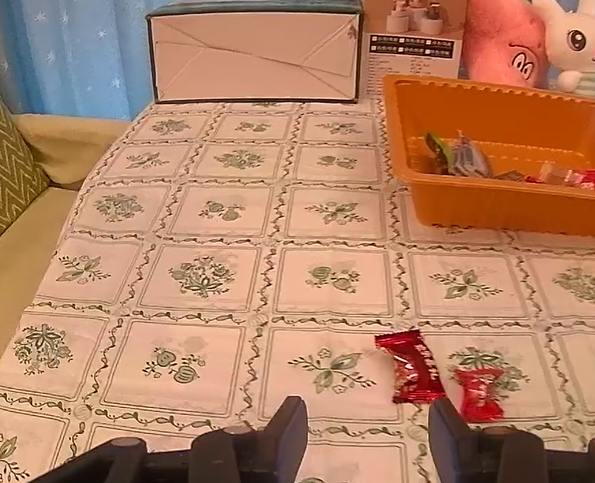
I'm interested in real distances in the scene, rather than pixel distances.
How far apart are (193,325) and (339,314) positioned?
0.10 metres

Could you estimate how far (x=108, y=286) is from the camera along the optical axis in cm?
37.9

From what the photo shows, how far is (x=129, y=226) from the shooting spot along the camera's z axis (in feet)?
1.45

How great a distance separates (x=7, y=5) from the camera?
1.09 meters

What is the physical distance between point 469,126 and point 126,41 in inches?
34.89

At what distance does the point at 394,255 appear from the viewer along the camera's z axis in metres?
0.41

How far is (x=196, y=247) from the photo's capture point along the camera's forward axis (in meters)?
0.42

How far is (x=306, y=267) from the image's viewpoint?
39.4 centimetres

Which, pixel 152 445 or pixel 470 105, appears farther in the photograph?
pixel 470 105

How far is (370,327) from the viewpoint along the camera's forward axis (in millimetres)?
343

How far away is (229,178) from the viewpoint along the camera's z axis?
497mm

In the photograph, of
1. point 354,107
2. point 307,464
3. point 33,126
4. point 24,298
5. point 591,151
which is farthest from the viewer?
point 33,126

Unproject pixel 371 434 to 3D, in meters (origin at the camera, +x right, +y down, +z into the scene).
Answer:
(0.040, 0.109, 0.274)

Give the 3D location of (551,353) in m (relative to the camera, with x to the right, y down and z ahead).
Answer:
(0.173, 0.076, 0.314)

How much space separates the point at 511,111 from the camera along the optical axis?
1.732 feet

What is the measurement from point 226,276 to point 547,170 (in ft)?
1.06

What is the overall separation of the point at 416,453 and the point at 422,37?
0.53 m

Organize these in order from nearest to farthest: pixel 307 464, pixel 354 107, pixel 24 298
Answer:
pixel 307 464
pixel 354 107
pixel 24 298

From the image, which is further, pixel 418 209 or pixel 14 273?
pixel 14 273

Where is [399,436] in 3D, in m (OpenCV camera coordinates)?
(0.056, 0.111, 0.272)

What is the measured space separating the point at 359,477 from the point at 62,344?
0.728 ft

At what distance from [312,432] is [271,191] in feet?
0.84

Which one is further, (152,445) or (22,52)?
(22,52)
